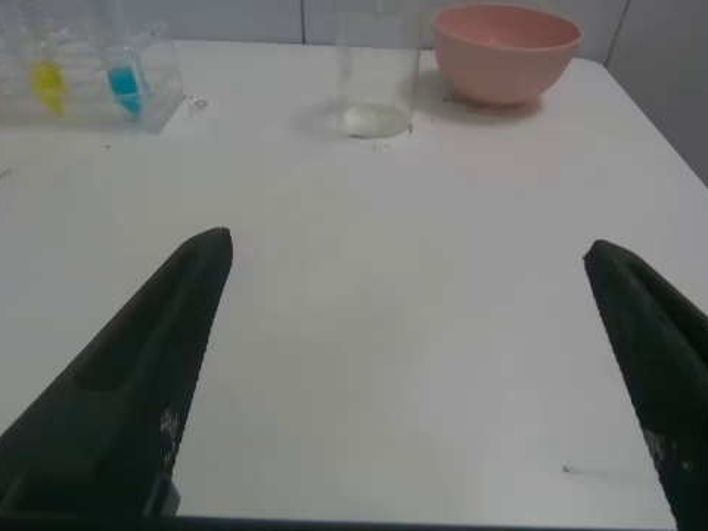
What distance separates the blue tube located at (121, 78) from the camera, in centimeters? 43.0
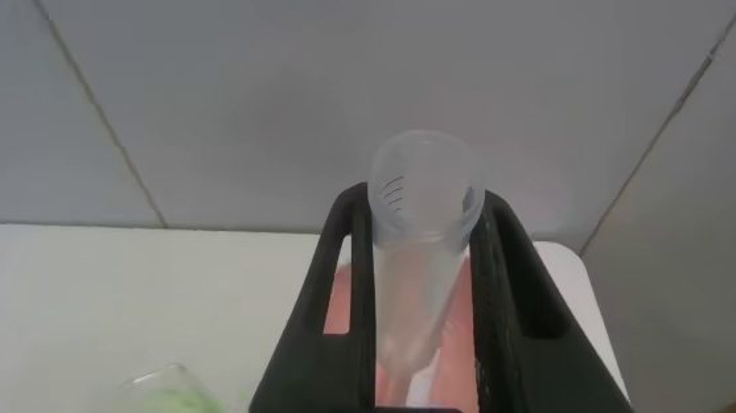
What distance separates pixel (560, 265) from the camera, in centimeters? 37.7
